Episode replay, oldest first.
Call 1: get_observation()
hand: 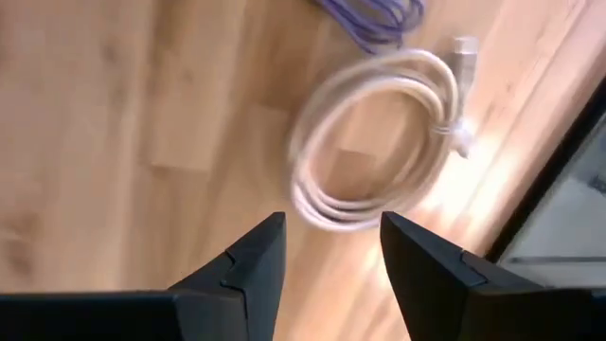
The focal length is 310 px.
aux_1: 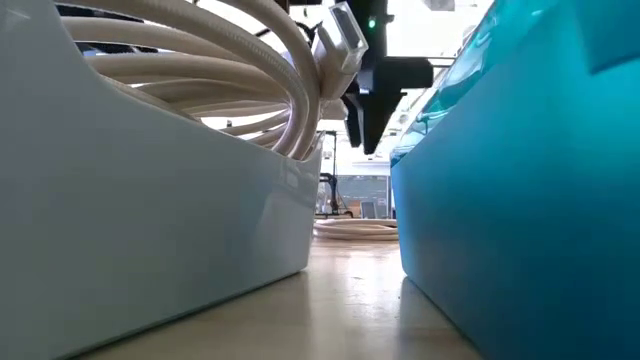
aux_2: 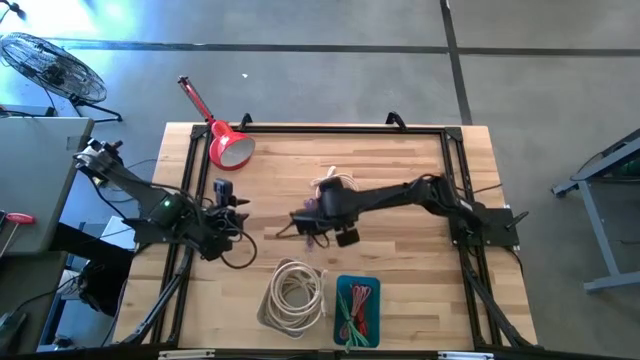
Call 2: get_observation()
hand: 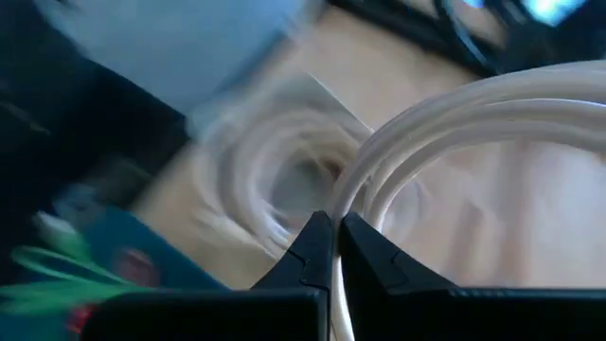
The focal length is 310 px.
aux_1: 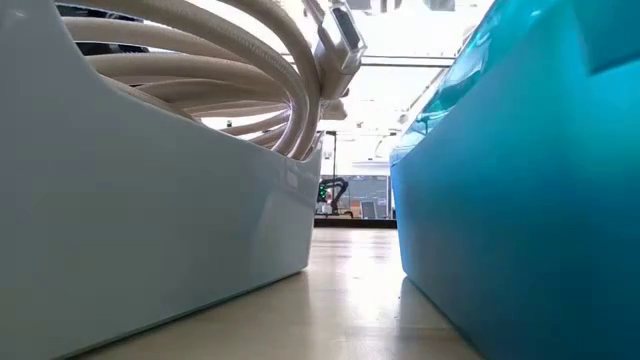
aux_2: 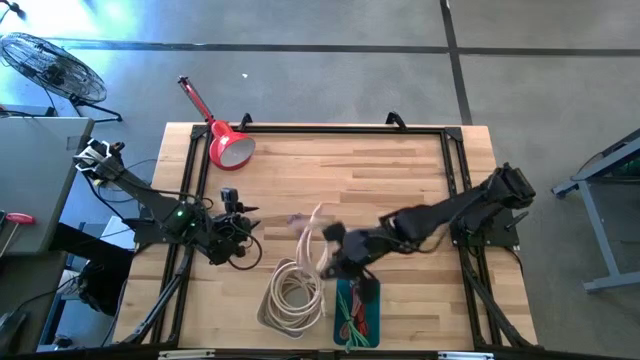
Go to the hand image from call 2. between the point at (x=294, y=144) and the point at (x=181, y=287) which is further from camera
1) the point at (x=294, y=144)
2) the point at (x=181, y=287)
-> 1
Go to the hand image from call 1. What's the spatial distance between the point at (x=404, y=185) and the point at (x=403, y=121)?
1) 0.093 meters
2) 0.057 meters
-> 2
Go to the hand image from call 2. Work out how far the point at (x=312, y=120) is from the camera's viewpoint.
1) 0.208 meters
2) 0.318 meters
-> 2
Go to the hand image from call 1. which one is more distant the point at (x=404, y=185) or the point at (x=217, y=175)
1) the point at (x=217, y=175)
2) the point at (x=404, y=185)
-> 2
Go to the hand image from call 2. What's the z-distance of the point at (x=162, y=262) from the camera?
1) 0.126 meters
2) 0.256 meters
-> 2
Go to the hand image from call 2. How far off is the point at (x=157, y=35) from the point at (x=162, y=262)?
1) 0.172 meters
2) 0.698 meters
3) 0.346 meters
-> 3
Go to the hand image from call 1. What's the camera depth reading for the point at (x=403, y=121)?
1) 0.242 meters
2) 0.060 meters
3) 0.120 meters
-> 1
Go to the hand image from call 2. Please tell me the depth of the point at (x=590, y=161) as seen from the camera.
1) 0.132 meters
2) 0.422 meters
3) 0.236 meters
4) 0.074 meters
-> 2
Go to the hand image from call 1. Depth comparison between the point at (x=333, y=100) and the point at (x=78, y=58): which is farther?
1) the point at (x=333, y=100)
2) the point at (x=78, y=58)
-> 1
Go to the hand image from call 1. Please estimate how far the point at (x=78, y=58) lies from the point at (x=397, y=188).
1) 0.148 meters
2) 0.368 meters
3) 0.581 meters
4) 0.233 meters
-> 4
